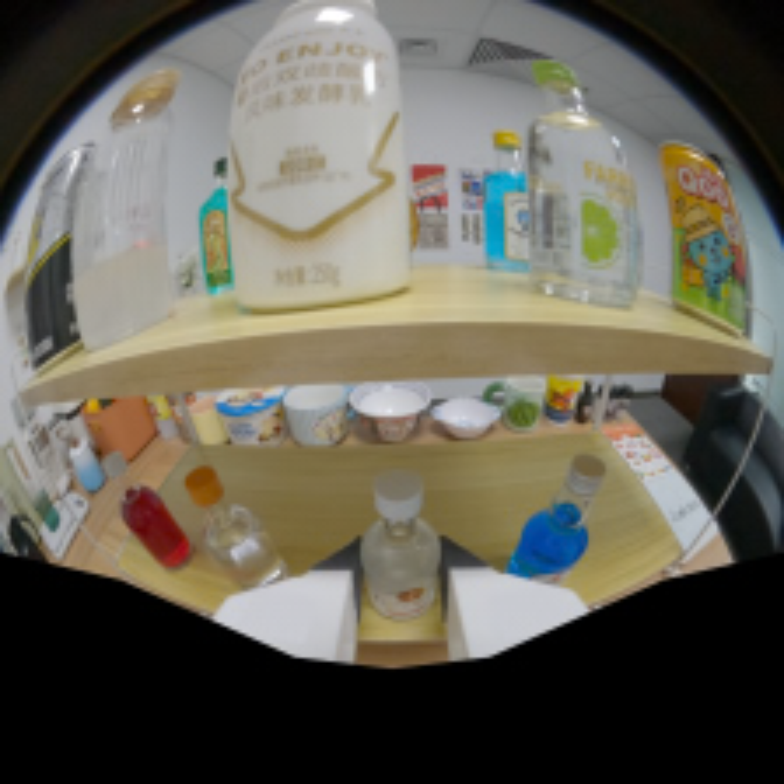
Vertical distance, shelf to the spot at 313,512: 0.00m
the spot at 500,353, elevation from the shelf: 0.16m
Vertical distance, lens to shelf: 0.18m
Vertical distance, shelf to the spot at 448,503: 0.00m
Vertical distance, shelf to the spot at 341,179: 0.20m
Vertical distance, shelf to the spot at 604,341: 0.17m
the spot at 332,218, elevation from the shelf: 0.19m
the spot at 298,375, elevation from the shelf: 0.16m
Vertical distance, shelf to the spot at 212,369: 0.16m
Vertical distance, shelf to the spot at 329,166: 0.20m
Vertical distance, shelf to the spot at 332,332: 0.17m
